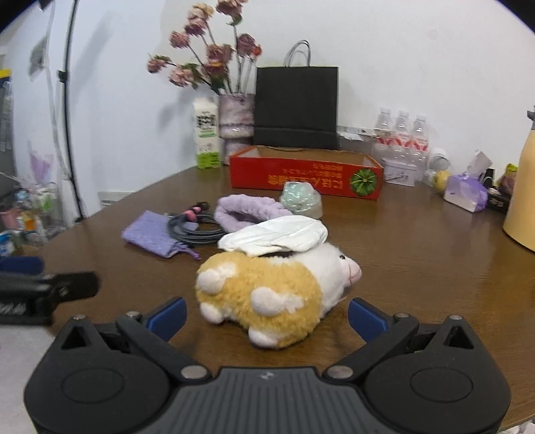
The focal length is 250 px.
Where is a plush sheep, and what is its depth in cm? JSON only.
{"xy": [277, 297], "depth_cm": 15.5}
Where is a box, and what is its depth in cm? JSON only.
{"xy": [348, 174], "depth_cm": 48.1}
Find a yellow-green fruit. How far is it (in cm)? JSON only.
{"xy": [441, 177], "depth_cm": 56.3}
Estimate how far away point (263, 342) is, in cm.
16.4
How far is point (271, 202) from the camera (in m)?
0.307
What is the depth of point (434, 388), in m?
0.042
